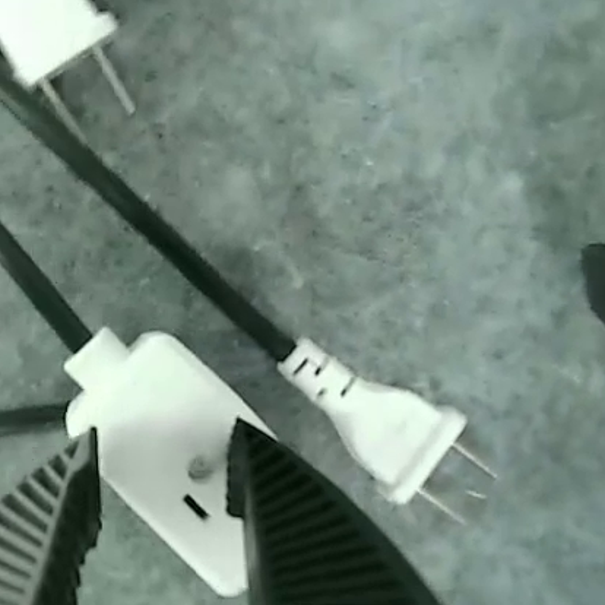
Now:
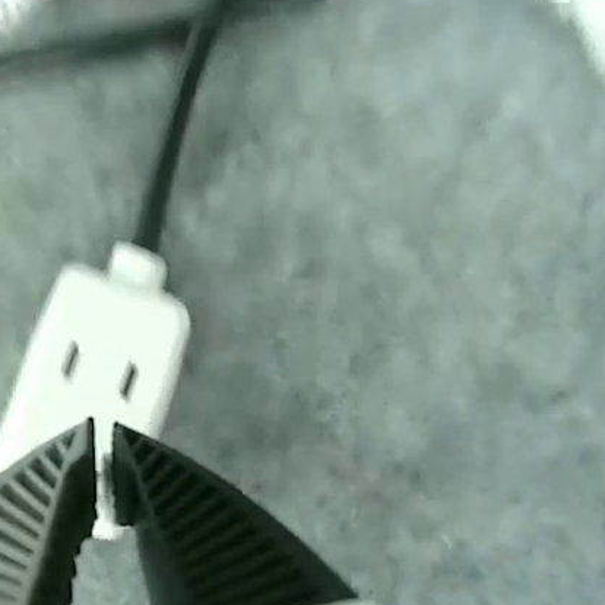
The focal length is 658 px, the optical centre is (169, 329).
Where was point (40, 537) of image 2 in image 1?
on the gripper
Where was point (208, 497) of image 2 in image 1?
on the gripper
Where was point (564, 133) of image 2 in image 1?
hidden
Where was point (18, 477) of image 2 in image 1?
on the gripper
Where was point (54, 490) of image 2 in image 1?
on the gripper
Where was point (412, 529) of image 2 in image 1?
out of view
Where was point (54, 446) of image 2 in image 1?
on the gripper
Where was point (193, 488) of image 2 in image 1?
on the gripper
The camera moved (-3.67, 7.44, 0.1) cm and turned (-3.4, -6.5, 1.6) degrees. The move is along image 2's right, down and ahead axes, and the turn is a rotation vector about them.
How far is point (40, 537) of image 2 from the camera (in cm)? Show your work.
Same point in image 1: it moves with the camera, so can't triangulate
Estimated depth ~ 9.2 cm
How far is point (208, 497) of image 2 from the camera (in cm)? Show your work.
Same point in image 1: it moves with the camera, so can't triangulate
Estimated depth ~ 10.2 cm
